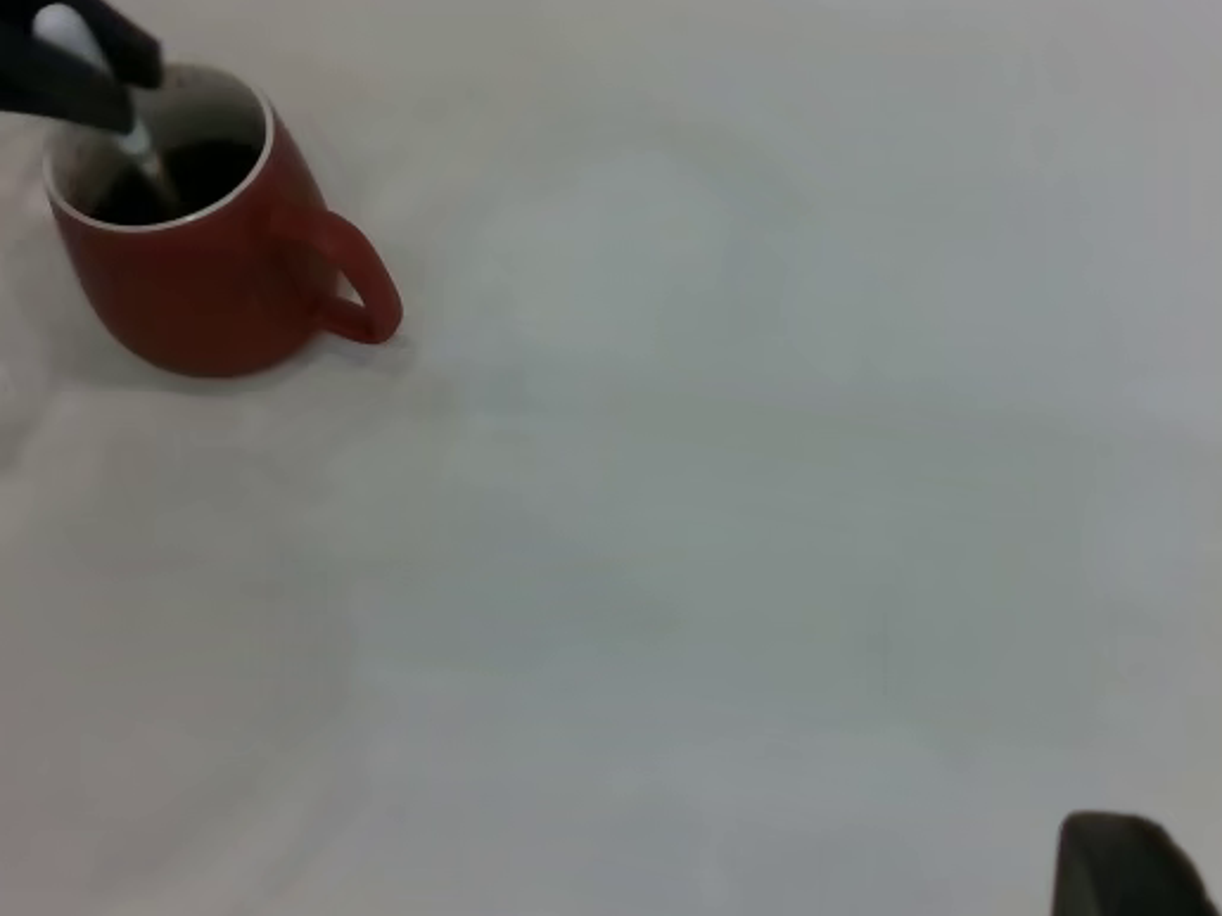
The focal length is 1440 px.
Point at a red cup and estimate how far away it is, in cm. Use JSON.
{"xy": [221, 290], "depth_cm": 52.4}
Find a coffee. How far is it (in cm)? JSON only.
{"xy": [205, 172], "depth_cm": 54.4}
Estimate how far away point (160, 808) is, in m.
0.488
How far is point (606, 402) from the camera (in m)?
0.570
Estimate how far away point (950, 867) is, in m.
0.482
